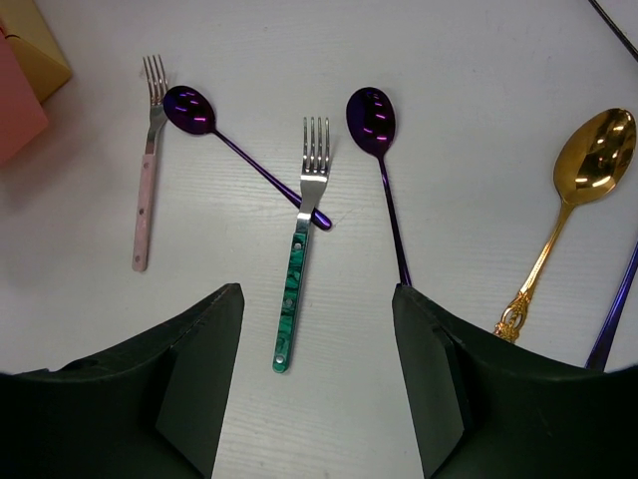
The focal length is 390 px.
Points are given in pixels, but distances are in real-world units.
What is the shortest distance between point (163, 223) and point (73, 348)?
0.506 ft

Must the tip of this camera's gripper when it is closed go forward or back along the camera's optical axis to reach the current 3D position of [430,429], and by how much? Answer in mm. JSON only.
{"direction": "back", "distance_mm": 50}

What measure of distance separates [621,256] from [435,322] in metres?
0.251

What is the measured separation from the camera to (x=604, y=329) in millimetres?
266

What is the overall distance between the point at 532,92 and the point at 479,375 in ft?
1.012

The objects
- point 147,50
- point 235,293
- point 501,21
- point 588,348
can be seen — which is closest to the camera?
point 235,293

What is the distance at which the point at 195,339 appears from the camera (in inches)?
3.75

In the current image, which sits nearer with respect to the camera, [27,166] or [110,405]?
[110,405]

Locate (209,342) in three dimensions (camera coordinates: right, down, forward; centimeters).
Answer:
(-2.9, 2.8, 10.7)

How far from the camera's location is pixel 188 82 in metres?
0.397

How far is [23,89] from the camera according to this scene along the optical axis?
0.333 m

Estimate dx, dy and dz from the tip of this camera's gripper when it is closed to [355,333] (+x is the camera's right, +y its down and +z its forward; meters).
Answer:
(0.031, 0.055, 0.163)

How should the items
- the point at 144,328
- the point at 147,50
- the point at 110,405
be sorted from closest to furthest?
the point at 110,405 < the point at 144,328 < the point at 147,50

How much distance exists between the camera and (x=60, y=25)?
461 millimetres

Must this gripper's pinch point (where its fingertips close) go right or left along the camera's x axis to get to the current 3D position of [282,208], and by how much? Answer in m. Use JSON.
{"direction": "left", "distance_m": 0.029}

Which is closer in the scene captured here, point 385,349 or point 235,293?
point 235,293

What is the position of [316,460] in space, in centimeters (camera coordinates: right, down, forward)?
(0.1, 17.3, 30.4)

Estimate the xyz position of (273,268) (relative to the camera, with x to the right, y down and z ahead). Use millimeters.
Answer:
(-36, 27, 339)

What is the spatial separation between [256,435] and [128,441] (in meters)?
0.287

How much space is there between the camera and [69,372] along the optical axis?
64mm

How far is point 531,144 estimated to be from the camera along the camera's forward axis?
0.298 meters

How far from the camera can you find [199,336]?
0.324 feet

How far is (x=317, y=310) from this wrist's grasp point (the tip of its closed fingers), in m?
0.178

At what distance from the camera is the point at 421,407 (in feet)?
0.352

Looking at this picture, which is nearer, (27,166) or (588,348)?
(588,348)

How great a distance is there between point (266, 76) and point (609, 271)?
1.065 feet

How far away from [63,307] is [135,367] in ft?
1.299
